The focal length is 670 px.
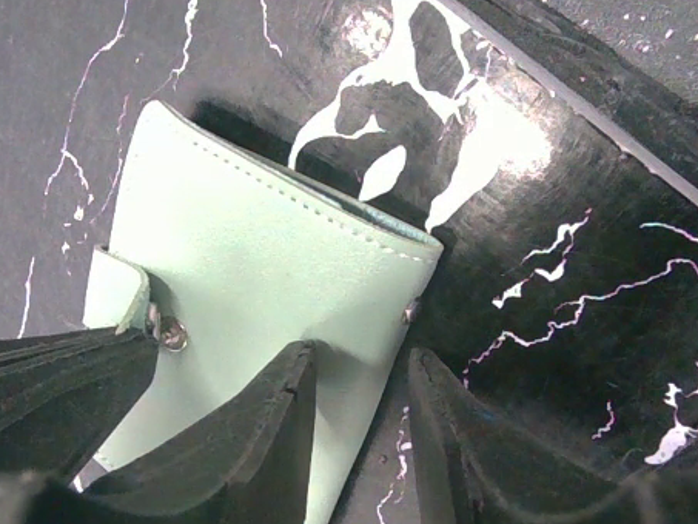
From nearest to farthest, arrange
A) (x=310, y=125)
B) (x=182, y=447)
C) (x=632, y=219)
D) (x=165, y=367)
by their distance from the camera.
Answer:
(x=182, y=447) → (x=632, y=219) → (x=310, y=125) → (x=165, y=367)

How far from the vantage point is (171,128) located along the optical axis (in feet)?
0.49

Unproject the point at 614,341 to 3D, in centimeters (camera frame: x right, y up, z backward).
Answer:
(5.3, -1.6, -13.0)

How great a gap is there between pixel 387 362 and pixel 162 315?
0.191ft

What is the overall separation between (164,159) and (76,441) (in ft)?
0.21

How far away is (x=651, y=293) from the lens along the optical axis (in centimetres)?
12.4

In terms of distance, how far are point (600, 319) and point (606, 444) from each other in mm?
27

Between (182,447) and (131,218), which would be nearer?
(182,447)

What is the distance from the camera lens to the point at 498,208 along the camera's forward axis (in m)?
0.13

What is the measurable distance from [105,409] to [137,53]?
0.09 metres

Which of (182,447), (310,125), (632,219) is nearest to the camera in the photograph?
(182,447)

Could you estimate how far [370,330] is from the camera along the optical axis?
0.14 metres

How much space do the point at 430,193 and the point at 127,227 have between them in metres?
0.07

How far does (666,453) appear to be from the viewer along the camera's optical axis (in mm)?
130

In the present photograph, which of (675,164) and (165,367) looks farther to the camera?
(165,367)

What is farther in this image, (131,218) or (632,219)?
(131,218)

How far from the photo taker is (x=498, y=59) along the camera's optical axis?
12.7 centimetres

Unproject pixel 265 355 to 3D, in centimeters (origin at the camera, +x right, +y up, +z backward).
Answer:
(-1.9, -2.2, -15.6)

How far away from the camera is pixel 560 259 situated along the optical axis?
0.429ft

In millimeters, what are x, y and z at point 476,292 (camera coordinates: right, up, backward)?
(27, -6, -141)

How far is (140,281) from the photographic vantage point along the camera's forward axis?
0.16 metres

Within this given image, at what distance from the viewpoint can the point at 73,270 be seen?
7.86 inches

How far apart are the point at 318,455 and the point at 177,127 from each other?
82mm
